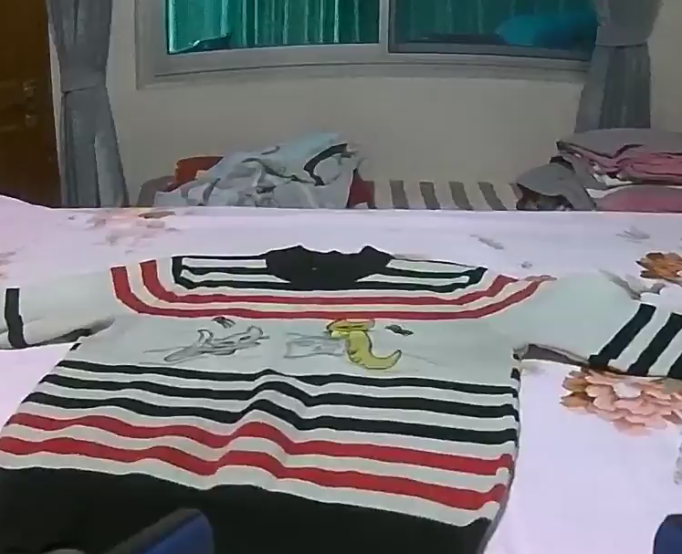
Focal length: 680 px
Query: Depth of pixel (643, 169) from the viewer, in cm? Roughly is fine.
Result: 148 cm
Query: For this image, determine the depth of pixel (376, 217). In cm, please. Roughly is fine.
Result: 104 cm
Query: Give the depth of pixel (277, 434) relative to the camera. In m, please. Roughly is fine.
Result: 0.51 m
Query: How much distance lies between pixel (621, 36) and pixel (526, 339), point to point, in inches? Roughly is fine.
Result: 77 in
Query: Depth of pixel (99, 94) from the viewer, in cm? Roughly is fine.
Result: 233 cm
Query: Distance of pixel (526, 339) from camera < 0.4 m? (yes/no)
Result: No
